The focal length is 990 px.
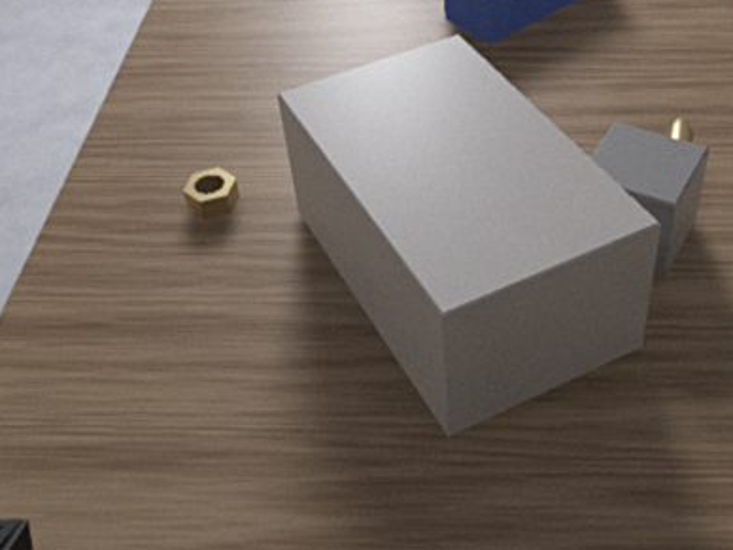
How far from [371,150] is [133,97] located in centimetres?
18.8

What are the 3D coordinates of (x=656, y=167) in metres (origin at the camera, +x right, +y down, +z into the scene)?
(0.106, -0.039, 0.358)

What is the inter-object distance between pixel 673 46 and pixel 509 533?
28.2 centimetres

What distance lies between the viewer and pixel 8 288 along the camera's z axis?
1544 millimetres

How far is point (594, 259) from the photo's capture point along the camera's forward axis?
301 millimetres

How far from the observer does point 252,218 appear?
41.5 centimetres

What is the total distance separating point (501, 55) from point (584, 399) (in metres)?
0.214

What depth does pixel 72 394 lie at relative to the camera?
1.170ft

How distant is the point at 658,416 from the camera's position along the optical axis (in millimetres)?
326

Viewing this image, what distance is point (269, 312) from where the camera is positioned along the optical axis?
37.6 cm

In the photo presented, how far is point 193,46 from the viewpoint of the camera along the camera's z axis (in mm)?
515

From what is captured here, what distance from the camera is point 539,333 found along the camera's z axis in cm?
31.3

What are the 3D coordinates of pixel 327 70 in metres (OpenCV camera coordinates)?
(-0.019, -0.101, 0.489)
